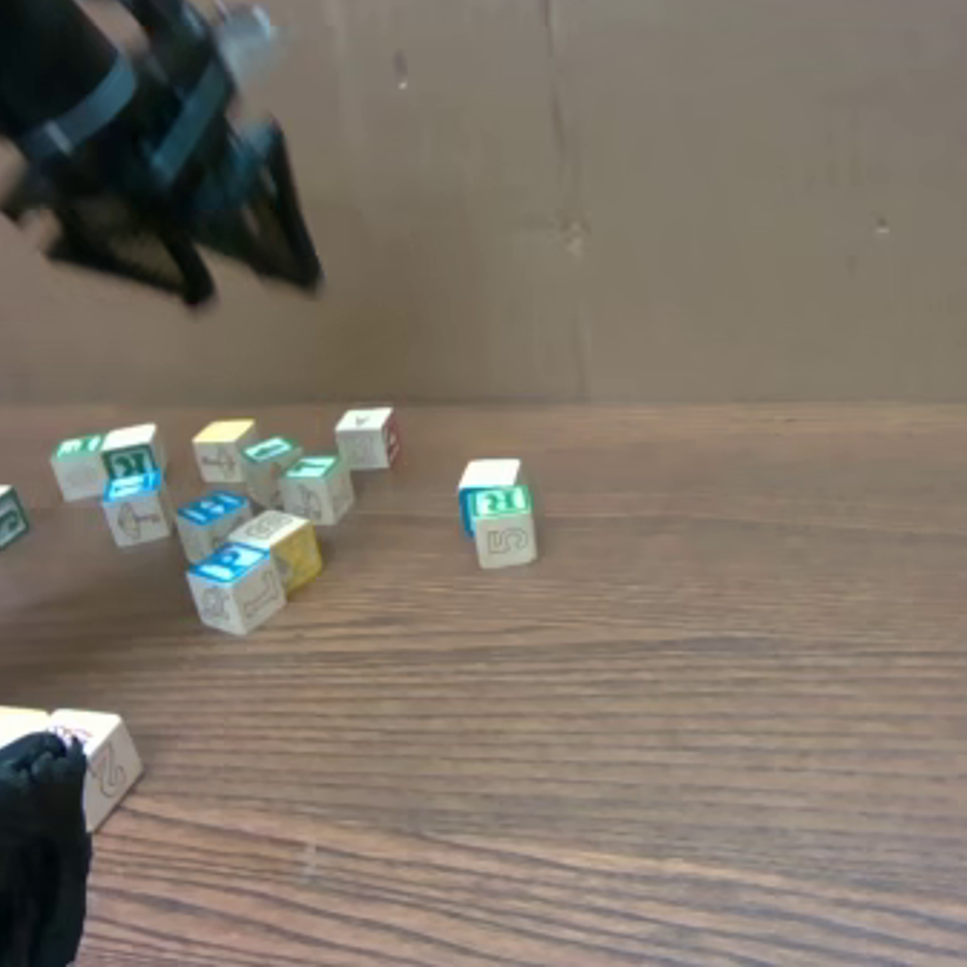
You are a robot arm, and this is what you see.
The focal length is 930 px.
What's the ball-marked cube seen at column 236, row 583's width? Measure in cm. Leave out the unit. 3.9
